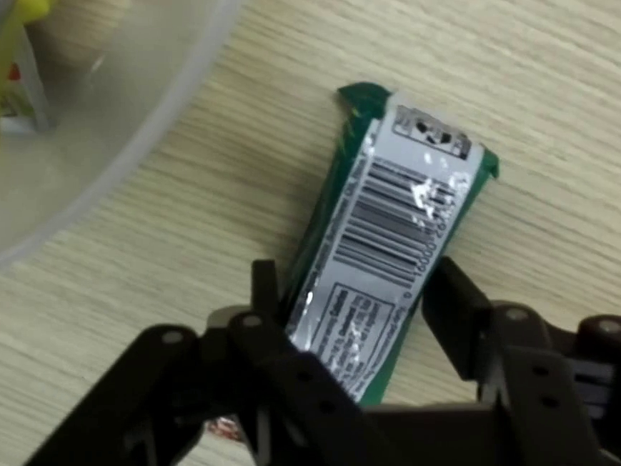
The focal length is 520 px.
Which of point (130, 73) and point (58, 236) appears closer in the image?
point (130, 73)

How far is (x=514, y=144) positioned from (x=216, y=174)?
0.10 metres

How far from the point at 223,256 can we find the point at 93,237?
0.05m

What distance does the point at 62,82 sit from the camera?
162mm

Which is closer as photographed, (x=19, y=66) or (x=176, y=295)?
(x=19, y=66)

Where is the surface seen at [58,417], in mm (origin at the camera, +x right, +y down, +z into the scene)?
(-97, 71, 192)

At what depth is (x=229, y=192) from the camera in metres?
0.17

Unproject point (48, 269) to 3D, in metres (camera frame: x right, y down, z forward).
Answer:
(-0.094, 0.013, 0.179)

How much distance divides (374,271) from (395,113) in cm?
4.4

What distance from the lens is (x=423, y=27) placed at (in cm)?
16.4

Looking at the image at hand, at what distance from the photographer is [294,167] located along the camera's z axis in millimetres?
173

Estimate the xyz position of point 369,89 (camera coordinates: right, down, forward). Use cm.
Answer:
(1.7, -4.3, 15.7)

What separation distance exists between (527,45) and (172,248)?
5.12 inches

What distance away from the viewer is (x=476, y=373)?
135 millimetres

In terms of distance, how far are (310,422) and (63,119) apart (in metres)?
0.12

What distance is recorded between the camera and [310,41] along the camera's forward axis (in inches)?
6.46

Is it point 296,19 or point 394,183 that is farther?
point 296,19

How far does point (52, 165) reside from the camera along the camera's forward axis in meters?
0.14

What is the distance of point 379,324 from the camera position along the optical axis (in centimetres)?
15.7

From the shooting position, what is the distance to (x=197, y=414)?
0.369ft

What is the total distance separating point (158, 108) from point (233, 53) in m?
0.09
